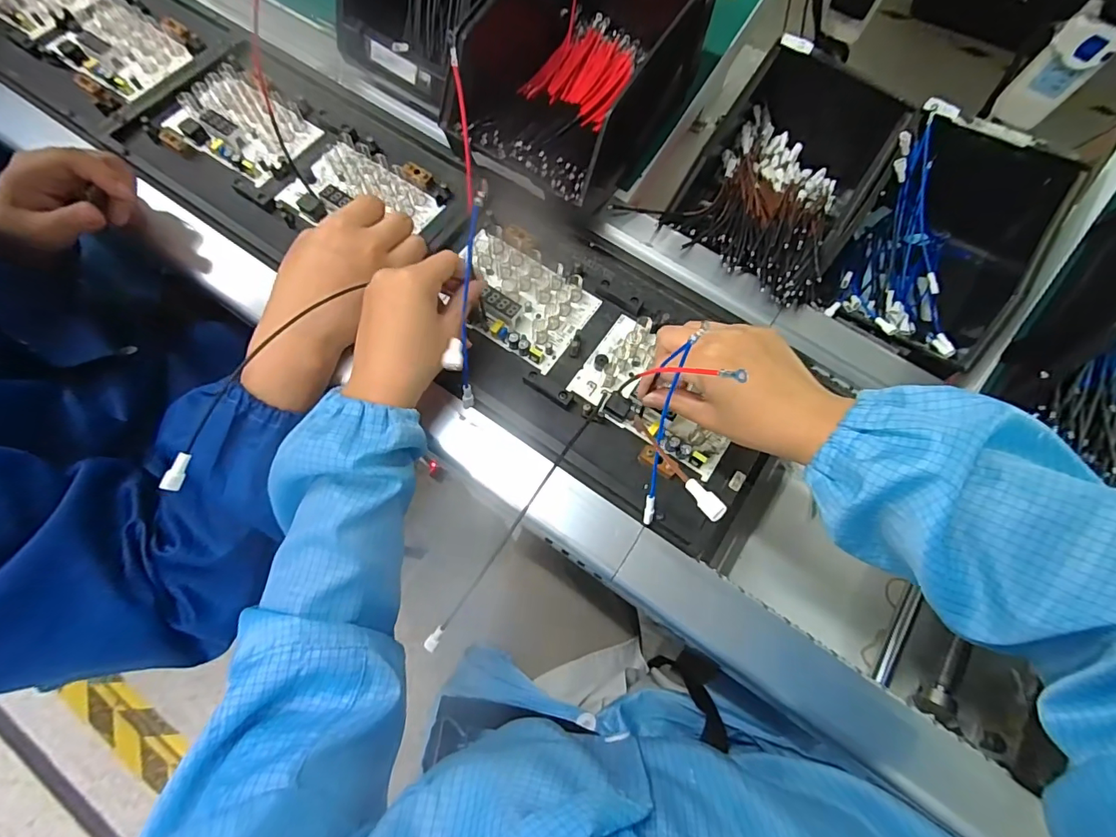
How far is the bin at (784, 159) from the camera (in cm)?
50.4
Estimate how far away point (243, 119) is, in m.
0.48
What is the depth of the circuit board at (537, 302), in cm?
42.8
